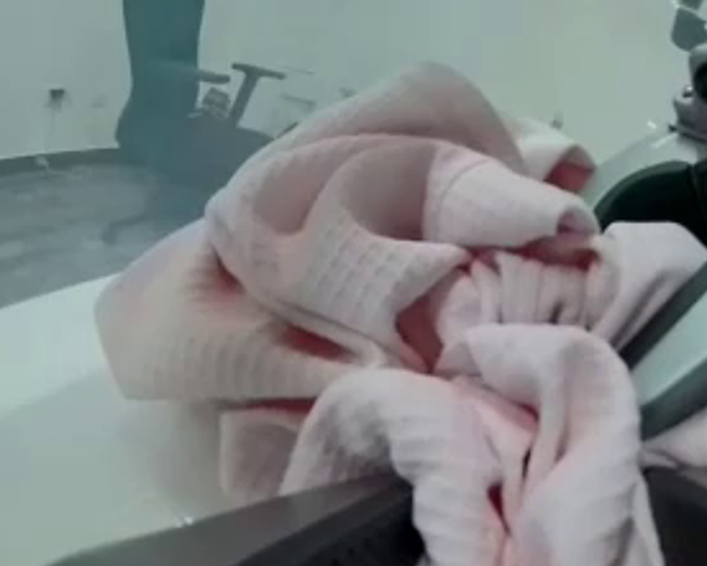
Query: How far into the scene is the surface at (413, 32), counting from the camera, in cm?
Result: roughly 237.9cm
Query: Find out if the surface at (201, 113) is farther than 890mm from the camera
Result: yes
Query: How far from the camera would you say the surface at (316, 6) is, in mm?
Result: roughly 2651mm
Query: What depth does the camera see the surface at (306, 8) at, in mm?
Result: roughly 2613mm
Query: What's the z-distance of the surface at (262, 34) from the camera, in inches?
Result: roughly 101.1in
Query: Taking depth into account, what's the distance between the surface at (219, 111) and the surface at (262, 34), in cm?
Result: roughly 99.9cm
